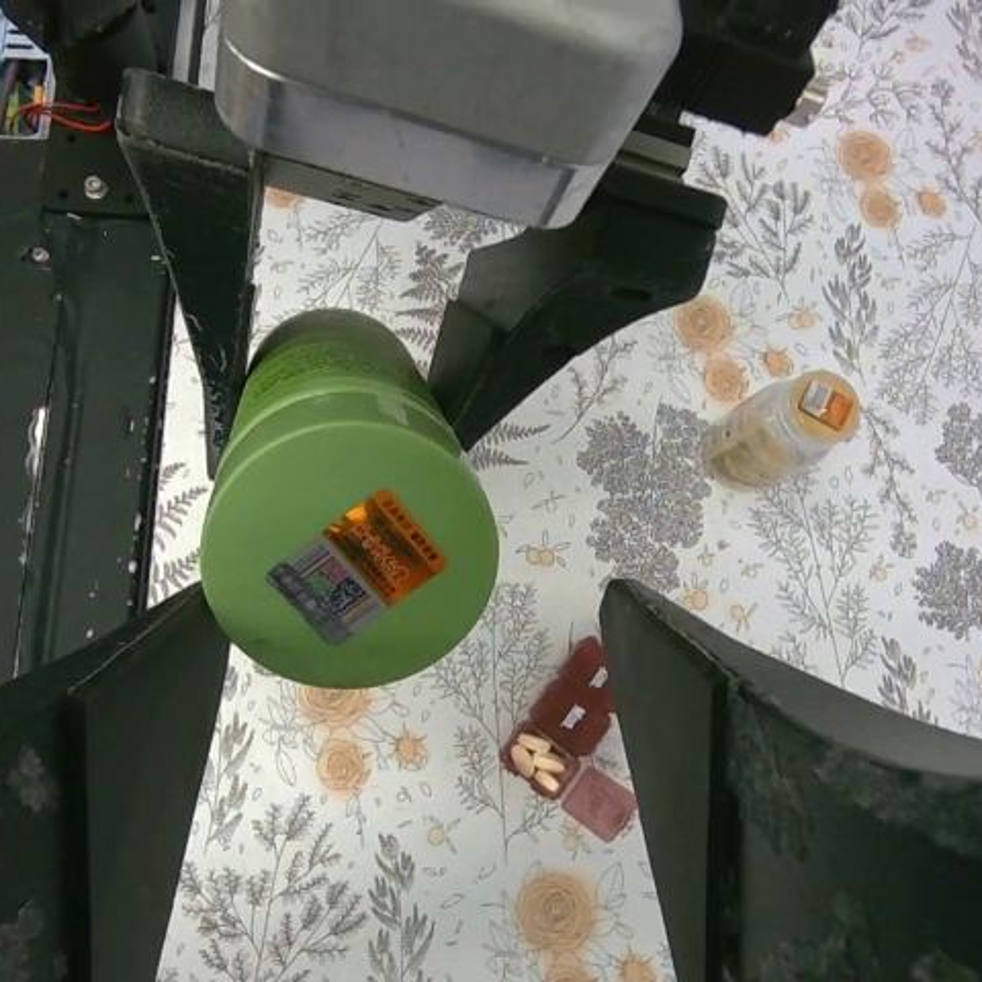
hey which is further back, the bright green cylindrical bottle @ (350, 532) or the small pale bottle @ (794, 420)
The small pale bottle.

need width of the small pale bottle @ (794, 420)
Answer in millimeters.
49 mm.

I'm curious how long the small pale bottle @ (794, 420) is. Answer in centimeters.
9.3 cm.

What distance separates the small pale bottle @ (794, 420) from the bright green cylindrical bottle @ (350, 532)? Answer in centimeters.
34.5 cm.

